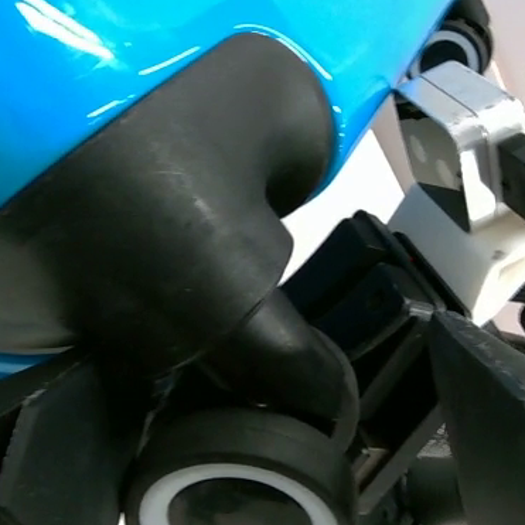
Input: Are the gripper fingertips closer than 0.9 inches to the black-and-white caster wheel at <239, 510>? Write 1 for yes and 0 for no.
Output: 0
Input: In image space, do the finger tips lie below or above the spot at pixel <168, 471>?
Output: above
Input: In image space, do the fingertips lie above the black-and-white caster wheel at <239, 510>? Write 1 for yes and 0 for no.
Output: 1
